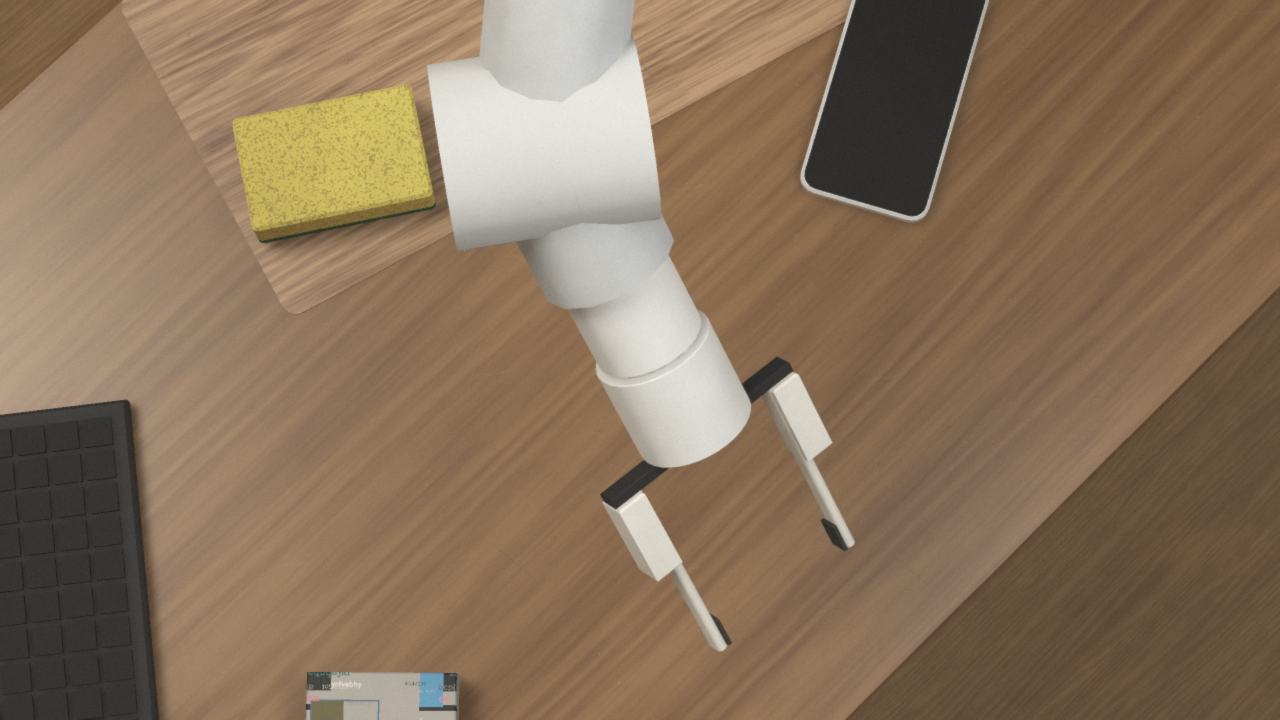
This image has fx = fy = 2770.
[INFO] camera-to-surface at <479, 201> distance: 121 cm
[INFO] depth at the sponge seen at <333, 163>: 158 cm
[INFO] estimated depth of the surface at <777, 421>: 136 cm
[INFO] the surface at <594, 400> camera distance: 159 cm
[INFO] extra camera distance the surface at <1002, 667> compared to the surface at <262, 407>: 63 cm
